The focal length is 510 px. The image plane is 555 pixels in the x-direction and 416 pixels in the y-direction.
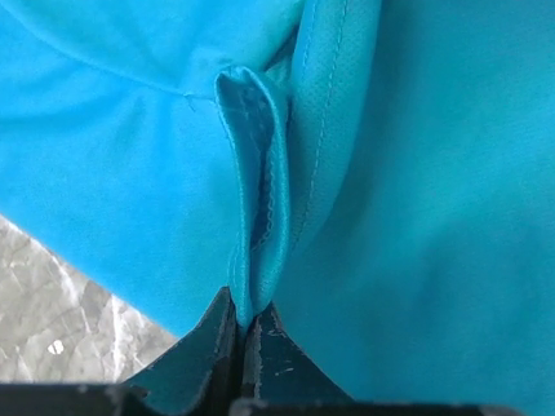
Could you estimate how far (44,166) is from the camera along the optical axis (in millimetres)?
229

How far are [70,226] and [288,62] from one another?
11.8 cm

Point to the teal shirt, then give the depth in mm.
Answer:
(478, 187), 180 mm

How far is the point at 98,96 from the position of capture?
226mm

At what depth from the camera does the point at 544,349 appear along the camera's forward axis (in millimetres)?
172

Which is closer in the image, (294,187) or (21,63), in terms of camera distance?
(294,187)

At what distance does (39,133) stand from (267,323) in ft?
0.563

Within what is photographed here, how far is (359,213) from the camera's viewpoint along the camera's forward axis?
18.4 cm

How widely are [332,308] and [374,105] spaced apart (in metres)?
0.075

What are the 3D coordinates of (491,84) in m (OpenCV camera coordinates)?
(0.076, -0.044, 0.183)

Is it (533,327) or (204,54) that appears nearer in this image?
(533,327)

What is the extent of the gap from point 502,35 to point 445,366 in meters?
0.119

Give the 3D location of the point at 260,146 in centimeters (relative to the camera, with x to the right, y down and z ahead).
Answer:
(-0.5, -1.7, 14.3)

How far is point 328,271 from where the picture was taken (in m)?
0.183

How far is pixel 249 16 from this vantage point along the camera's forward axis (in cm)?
19.6

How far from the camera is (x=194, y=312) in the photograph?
0.204 meters

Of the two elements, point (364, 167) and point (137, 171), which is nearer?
point (364, 167)

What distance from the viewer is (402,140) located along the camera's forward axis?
18.6 centimetres
